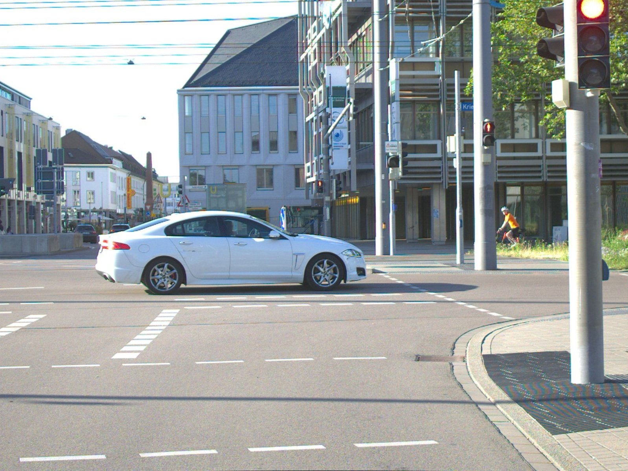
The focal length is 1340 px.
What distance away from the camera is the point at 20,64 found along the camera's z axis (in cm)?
3677

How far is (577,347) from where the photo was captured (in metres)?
14.4

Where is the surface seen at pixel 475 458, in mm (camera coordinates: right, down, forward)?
(986, 1356, 8232)

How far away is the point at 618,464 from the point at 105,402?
4288 mm

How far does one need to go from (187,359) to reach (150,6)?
864 inches

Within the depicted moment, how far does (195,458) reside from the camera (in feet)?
27.2

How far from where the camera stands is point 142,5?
3401 cm

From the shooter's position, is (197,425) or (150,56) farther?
(150,56)

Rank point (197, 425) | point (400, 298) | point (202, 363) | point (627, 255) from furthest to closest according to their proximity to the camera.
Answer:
1. point (627, 255)
2. point (400, 298)
3. point (202, 363)
4. point (197, 425)

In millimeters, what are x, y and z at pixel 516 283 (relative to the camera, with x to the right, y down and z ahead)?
(3813, 899, 25304)

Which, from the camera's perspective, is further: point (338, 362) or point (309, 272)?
point (309, 272)

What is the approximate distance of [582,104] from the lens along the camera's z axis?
6170 cm

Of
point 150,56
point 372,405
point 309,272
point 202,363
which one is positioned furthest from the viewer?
point 150,56

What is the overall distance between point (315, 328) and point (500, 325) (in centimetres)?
247

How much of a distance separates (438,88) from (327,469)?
5971 centimetres

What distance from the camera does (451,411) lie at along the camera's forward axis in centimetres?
1028

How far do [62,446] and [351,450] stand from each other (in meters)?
1.86

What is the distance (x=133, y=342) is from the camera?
1539cm

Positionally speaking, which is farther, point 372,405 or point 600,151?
point 600,151

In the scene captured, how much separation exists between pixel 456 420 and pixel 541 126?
5921 cm

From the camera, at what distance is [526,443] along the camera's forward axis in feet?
29.1

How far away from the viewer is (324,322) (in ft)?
59.4

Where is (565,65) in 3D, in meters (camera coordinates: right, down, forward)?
(10.86, -7.30, 58.14)
